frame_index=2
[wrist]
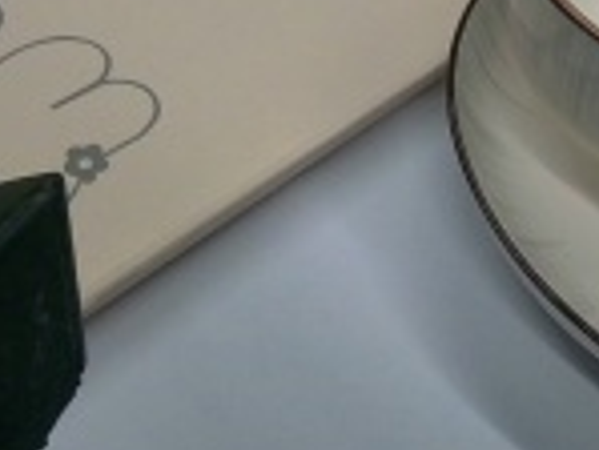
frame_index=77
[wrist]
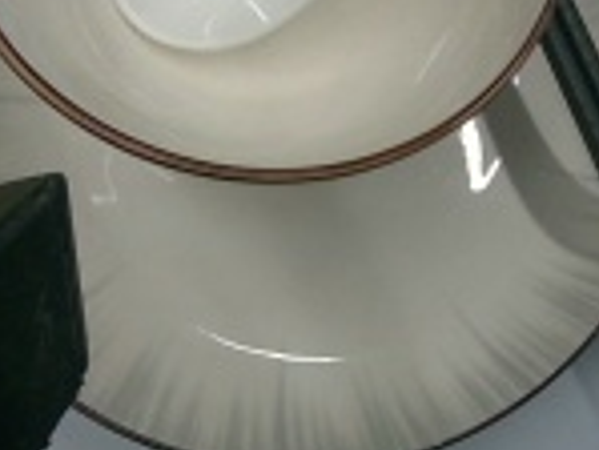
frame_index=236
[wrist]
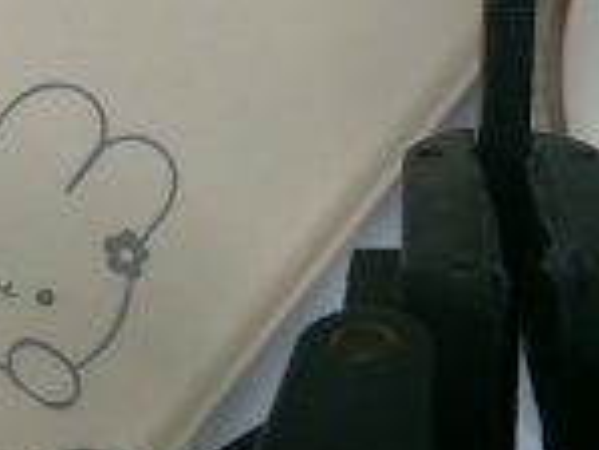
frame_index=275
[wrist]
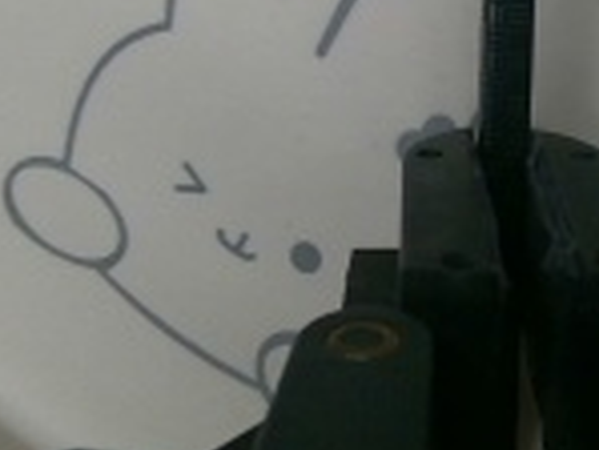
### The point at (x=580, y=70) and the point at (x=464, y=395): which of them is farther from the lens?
point at (x=580, y=70)

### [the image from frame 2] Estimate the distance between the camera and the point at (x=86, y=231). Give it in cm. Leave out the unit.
22.0

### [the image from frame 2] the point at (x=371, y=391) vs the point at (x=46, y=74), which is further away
point at (x=46, y=74)

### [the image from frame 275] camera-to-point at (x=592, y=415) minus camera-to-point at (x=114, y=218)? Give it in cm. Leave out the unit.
-5.8

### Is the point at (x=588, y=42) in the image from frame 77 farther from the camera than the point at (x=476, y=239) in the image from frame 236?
yes

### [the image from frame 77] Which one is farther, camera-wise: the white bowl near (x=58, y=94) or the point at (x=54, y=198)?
white bowl near (x=58, y=94)

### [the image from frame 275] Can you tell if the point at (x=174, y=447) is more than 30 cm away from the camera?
no

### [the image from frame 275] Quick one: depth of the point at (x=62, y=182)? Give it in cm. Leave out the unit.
13.5

